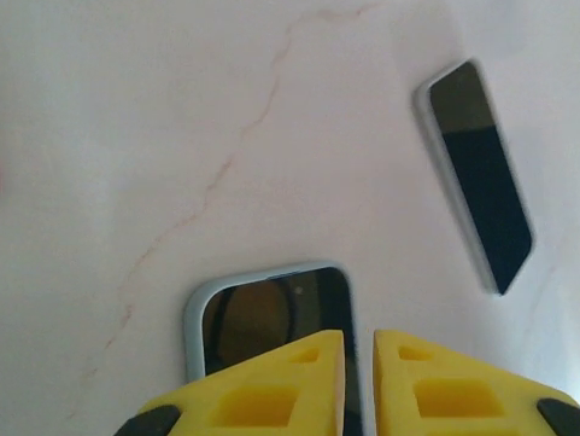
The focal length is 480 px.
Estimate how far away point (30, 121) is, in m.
0.142
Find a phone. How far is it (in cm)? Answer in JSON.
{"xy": [463, 135], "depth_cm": 29.4}
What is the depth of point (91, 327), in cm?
14.7
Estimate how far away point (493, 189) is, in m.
0.313
